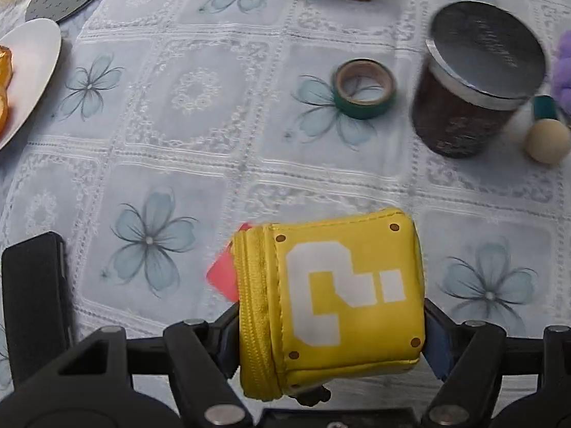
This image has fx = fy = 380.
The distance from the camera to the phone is 23.0 centimeters.
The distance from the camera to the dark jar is 19.6 centimeters.
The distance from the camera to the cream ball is 26.0 centimeters.
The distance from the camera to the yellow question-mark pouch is 12.1 centimeters.
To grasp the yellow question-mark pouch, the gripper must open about 6.2 centimeters.
